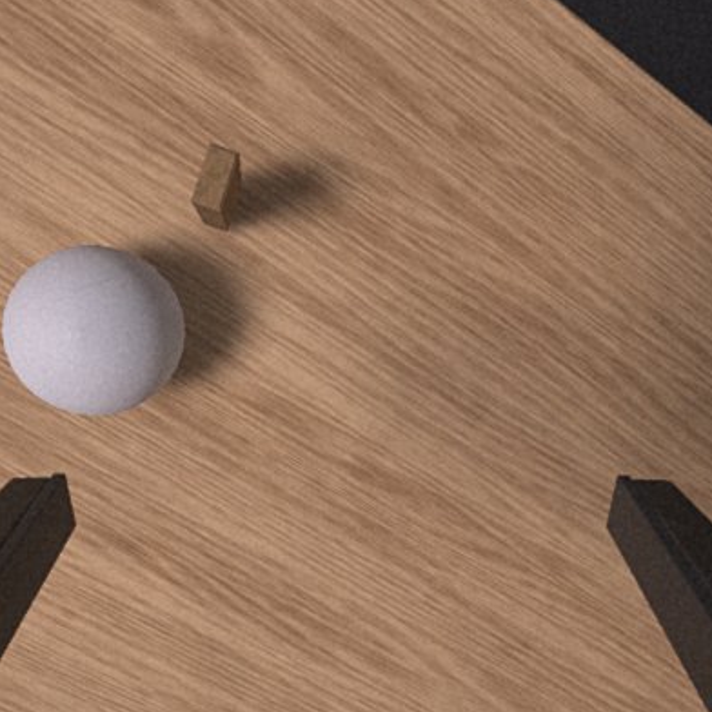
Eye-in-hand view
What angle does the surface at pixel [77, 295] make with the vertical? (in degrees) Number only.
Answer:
66
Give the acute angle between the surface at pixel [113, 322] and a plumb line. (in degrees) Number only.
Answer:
67
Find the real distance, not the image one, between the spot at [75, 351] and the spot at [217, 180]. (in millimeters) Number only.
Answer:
58
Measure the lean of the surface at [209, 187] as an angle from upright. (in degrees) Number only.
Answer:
89
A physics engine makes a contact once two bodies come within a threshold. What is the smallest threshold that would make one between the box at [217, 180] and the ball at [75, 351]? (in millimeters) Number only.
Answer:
21
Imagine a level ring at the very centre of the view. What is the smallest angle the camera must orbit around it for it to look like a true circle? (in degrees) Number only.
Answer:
10
